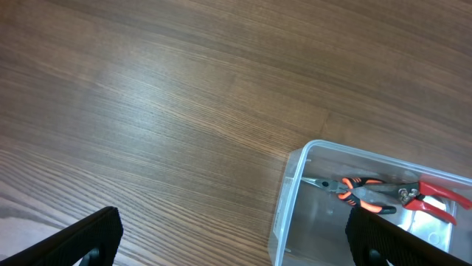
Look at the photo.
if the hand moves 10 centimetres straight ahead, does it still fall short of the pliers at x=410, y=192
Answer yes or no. yes
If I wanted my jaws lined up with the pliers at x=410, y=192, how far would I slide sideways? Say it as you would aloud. right twenty-six centimetres
